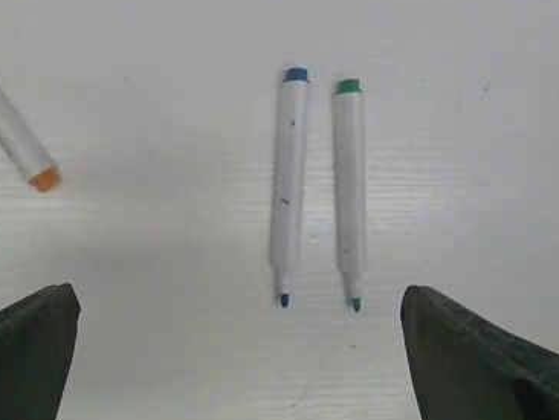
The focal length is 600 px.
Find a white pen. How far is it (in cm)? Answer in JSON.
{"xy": [347, 104], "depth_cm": 28.4}
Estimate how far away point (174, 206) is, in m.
0.27
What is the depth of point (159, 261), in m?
0.27
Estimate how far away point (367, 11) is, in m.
0.29
